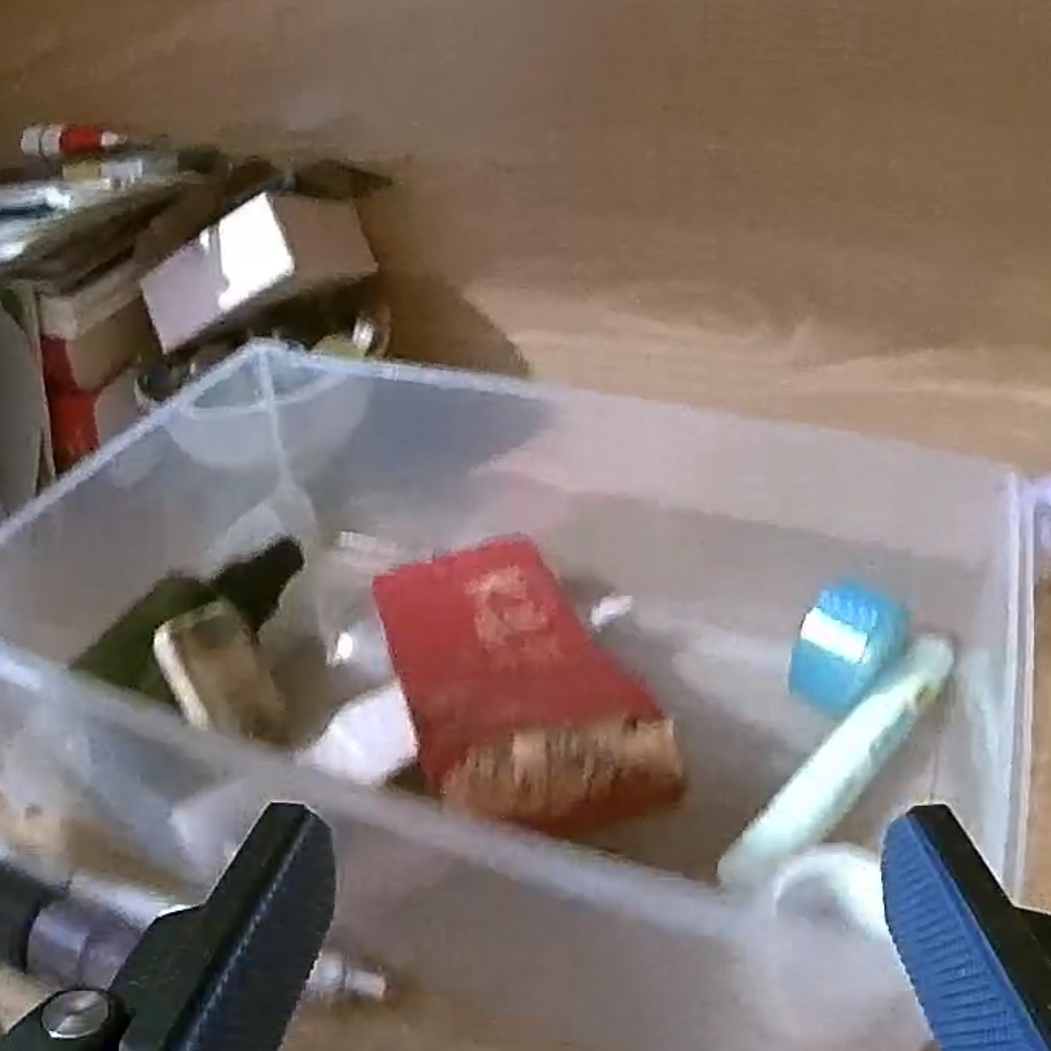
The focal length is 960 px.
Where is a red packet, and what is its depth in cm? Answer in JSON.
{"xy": [537, 732], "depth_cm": 21.3}
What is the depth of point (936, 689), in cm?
26.8
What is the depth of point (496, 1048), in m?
0.195
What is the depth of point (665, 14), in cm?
30.7
